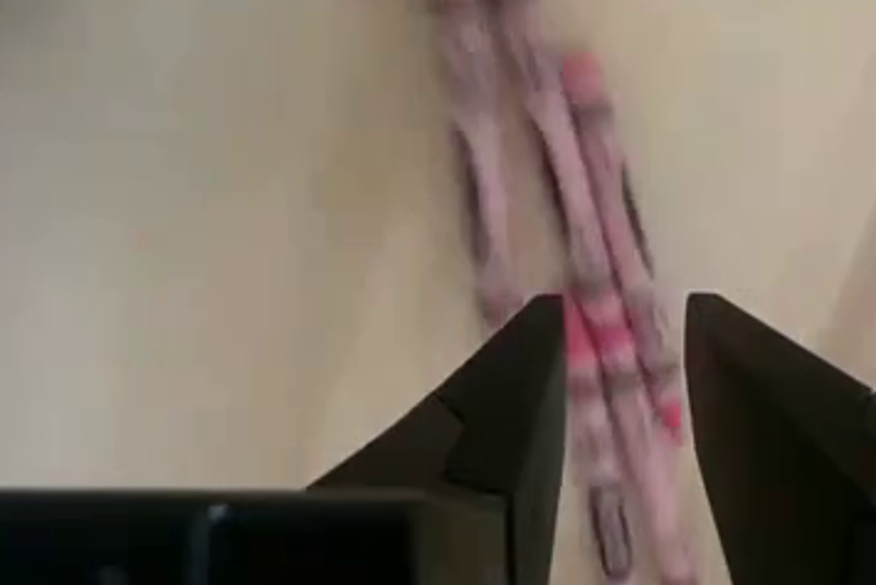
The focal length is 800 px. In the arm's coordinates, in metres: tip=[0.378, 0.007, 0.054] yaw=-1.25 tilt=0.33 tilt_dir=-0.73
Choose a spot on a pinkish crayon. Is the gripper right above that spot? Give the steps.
Pinkish crayon: at (581, 70)
Going straight down, the gripper lands at: (527, 222)
Error right in the image ≈ 0.010 m
Error up in the image ≈ 0.031 m
Image right, in the arm's axes = (cos(yaw), sin(yaw)) = (cos(-1.25), sin(-1.25)) = (0.315, -0.949)
Image up, in the arm's axes = (-sin(yaw), cos(yaw)) = (0.949, 0.315)
Move = error right × image right + error up × image up = 0.010 × (0.315, -0.949) + 0.031 × (0.949, 0.315) = (0.033, 0.000) m
New position = tip + move = (0.378, 0.007) + (0.033, 0.000) = (0.411, 0.007) m
Distance to move = √(0.033² + 0.000²) = 0.033 m
Lined up (within 0.02 m)? 0.033 ≥ 0.02, so no
